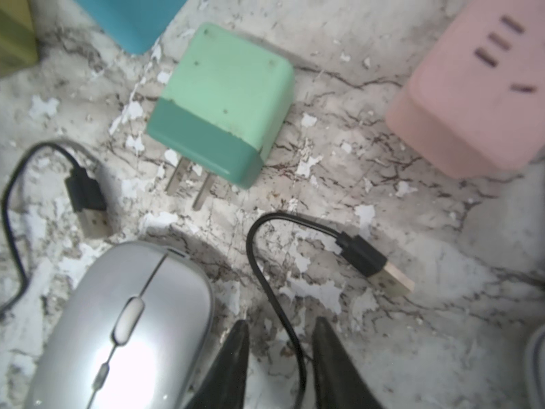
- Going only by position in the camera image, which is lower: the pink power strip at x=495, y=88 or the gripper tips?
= the gripper tips
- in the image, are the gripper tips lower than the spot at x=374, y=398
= no
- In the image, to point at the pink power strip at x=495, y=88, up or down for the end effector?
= up
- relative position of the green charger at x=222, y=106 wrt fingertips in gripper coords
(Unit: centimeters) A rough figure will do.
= left by 2 / up by 8 / forward by 2
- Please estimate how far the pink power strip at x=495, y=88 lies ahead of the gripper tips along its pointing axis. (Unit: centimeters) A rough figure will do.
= 2
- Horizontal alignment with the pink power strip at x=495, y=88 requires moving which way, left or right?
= right
